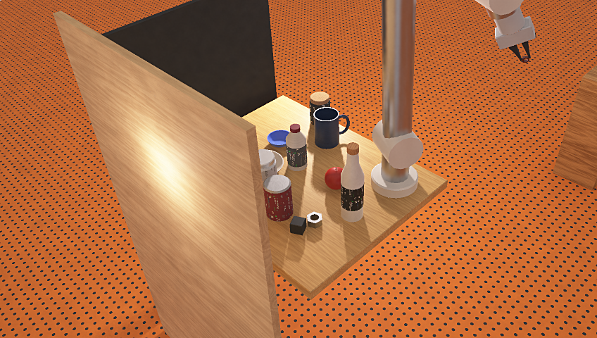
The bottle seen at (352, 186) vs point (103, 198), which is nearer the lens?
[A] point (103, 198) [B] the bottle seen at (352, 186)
[B]
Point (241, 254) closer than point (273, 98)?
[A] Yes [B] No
[A]
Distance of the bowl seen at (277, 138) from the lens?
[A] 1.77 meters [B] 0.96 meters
[A]
